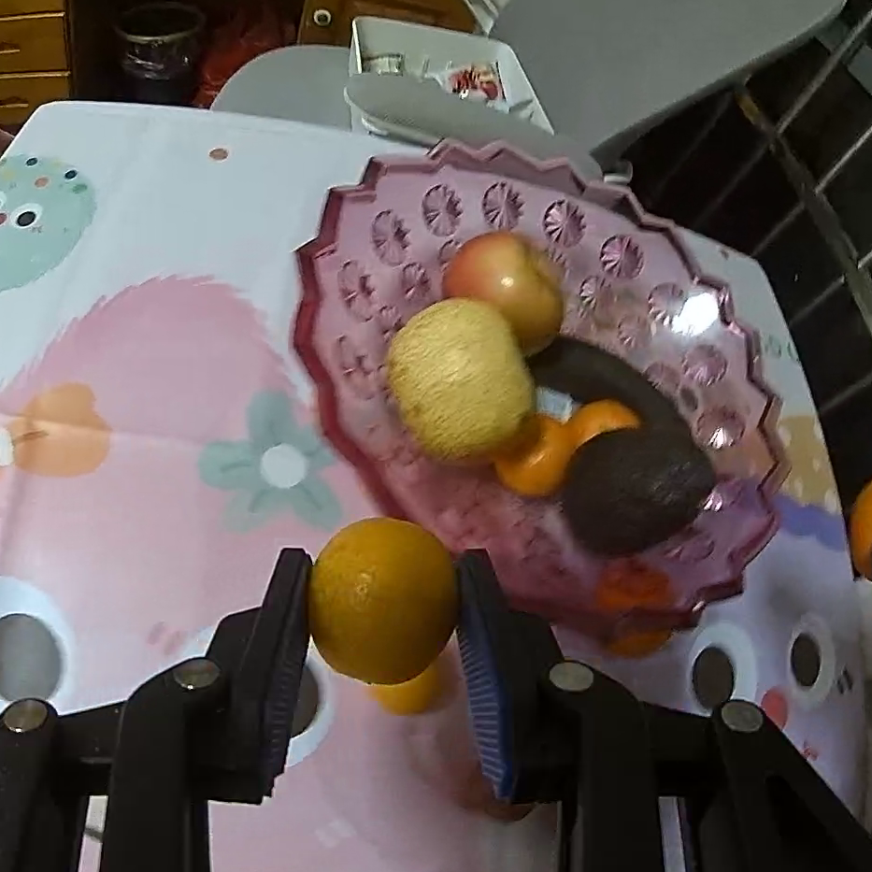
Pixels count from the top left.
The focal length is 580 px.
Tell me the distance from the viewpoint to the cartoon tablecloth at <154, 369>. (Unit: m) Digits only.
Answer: 0.272
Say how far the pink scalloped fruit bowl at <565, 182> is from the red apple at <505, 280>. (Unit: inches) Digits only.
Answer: 4.5
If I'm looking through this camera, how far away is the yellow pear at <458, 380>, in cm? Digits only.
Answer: 22.4
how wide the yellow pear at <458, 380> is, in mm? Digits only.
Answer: 56
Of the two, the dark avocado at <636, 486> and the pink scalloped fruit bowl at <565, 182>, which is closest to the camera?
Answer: dark avocado
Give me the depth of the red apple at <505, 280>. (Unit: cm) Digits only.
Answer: 26.3
